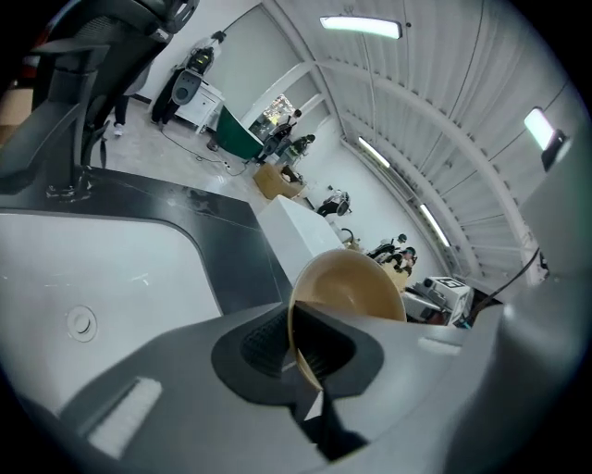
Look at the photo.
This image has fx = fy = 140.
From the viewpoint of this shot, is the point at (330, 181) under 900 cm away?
yes
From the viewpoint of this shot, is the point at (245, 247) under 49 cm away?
yes
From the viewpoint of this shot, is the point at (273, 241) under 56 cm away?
no
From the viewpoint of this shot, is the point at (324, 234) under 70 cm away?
no
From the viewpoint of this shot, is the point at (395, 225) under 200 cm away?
no
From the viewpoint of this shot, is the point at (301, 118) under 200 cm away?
no
